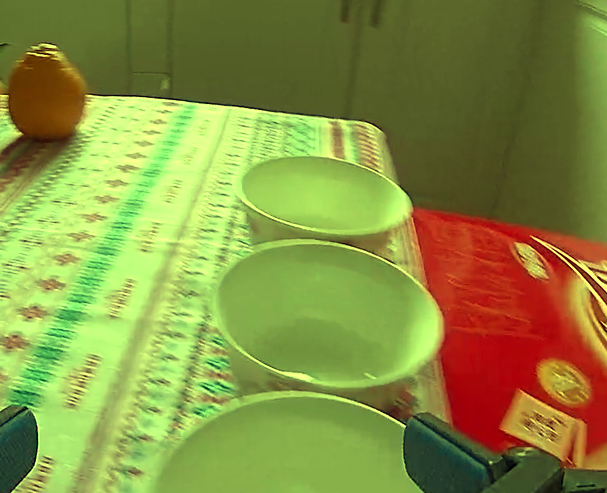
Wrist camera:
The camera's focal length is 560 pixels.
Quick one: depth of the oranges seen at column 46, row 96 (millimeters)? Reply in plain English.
Relative to the camera, the oranges seen at column 46, row 96 sit at a depth of 473 millimetres.
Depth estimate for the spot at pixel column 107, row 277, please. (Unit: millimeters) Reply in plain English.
The distance between the camera and the spot at pixel column 107, row 277 comes out to 345 millimetres.
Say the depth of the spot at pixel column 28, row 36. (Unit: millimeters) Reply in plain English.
The spot at pixel column 28, row 36 is at a depth of 1058 millimetres.
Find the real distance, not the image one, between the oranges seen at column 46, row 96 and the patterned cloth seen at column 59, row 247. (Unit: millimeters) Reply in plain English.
The actual distance between the oranges seen at column 46, row 96 and the patterned cloth seen at column 59, row 247 is close to 190 millimetres.
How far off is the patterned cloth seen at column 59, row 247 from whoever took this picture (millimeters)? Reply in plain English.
The patterned cloth seen at column 59, row 247 has a depth from the camera of 365 millimetres.
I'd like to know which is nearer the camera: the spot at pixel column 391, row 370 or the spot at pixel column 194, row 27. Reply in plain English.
In the comparison between the spot at pixel column 391, row 370 and the spot at pixel column 194, row 27, the closer to the camera is the spot at pixel column 391, row 370.
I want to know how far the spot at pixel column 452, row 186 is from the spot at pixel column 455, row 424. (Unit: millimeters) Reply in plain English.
Measured in 3D, the distance from the spot at pixel column 452, row 186 to the spot at pixel column 455, row 424 is 1044 millimetres.
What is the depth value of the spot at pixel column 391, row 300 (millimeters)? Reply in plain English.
The spot at pixel column 391, row 300 appears at a camera distance of 295 millimetres.
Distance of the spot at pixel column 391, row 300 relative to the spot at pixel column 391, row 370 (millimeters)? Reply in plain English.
As the crow flies, the spot at pixel column 391, row 370 to the spot at pixel column 391, row 300 is 37 millimetres.
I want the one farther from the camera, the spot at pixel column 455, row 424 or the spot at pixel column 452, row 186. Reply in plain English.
Ranking the spot at pixel column 455, row 424 and the spot at pixel column 452, row 186 by depth, the farther comes out as the spot at pixel column 452, row 186.
